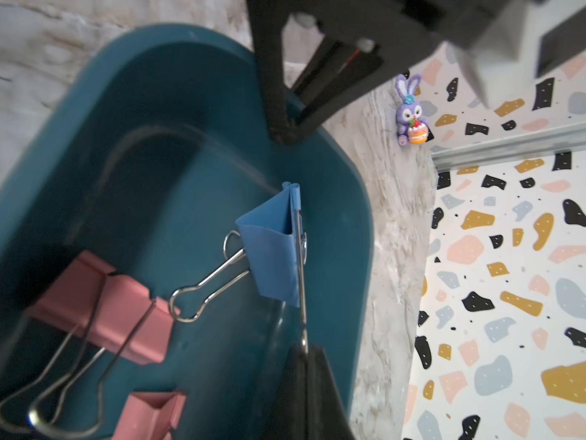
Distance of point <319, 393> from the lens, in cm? 7.0 centimetres
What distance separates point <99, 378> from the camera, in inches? 4.7 inches
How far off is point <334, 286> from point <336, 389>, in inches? 4.2 inches
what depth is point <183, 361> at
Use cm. 14.3 centimetres
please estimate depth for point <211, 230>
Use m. 0.156 metres
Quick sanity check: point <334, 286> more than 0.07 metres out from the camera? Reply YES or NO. YES
